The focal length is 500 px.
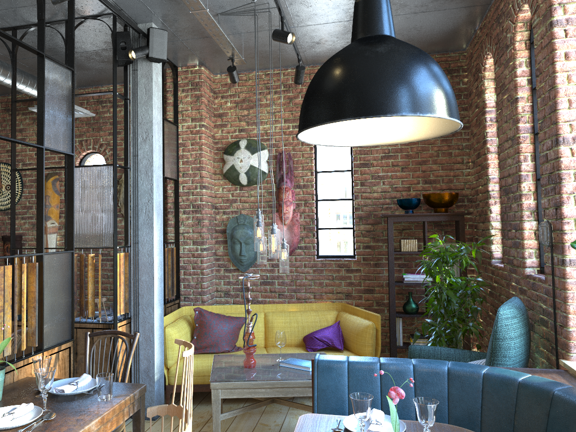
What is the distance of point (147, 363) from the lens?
4047 millimetres

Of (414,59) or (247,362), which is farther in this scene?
(247,362)

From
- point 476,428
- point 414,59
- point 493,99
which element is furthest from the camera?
point 493,99

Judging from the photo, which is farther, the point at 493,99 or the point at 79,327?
the point at 493,99

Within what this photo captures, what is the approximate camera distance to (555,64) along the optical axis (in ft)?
9.41

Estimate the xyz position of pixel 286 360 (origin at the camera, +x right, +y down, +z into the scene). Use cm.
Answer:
(-1, 111, 388)

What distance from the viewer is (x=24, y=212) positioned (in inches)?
234

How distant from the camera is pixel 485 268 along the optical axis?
464cm

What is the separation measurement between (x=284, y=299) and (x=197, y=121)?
2135mm

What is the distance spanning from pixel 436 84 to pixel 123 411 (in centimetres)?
205

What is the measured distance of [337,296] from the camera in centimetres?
533

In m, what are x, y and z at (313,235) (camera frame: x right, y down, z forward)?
(0.27, 0.21, 5.38)

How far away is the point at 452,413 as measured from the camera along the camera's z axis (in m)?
2.63

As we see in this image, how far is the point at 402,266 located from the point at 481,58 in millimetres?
2100

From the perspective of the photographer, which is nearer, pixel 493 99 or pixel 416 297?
pixel 493 99

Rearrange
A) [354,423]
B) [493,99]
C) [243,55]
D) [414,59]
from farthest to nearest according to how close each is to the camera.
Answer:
[243,55]
[493,99]
[354,423]
[414,59]

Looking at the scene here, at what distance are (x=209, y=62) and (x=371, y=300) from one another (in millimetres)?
3019

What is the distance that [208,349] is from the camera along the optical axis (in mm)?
4652

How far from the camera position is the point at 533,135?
3558 millimetres

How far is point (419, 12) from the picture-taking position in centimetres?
421

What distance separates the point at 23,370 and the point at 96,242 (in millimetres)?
1301

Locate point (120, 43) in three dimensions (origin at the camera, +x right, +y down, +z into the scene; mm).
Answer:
(-1391, -1427, 3978)

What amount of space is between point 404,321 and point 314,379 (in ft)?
8.72
